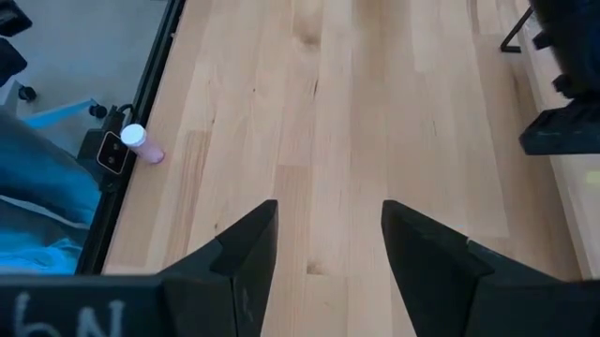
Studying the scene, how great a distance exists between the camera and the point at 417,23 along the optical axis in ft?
1.58

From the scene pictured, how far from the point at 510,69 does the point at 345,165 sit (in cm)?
29.6

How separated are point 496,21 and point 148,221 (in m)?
0.60

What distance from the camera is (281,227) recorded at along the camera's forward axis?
360 millimetres

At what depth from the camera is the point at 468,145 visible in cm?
39.7

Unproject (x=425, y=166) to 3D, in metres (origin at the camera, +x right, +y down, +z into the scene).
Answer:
(0.164, 0.002, 0.387)

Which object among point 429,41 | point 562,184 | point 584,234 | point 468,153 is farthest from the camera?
point 429,41

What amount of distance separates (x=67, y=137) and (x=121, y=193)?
1.35 metres

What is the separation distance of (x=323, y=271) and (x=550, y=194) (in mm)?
296

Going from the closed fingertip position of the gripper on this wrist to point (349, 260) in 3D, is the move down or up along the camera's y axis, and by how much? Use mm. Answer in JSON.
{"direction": "down", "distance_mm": 91}

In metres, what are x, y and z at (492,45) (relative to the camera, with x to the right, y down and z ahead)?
(0.302, -0.185, 0.462)

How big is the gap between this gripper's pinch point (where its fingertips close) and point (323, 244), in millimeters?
254

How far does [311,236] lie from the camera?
0.36m

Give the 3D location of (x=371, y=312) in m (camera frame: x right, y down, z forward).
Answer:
(0.080, 0.158, 0.323)

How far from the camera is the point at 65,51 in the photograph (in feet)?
5.33

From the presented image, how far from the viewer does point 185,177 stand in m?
0.39

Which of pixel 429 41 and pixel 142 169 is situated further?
pixel 429 41

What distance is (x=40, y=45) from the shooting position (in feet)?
5.40

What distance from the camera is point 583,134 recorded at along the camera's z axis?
0.20m

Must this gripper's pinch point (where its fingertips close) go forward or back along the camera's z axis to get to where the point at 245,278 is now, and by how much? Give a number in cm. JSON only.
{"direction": "back", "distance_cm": 4.1}

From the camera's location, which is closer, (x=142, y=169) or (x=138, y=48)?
(x=142, y=169)

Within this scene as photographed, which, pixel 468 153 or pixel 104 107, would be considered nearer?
pixel 468 153

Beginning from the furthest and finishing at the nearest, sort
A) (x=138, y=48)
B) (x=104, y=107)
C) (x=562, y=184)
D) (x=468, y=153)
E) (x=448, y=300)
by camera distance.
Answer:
1. (x=138, y=48)
2. (x=104, y=107)
3. (x=468, y=153)
4. (x=562, y=184)
5. (x=448, y=300)

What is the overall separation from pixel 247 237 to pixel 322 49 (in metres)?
0.44

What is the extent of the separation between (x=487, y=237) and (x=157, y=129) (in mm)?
442

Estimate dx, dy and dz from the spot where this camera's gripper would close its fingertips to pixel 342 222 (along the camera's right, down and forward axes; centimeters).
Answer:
(4.4, 5.0, 25.2)

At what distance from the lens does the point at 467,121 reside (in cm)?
41.0
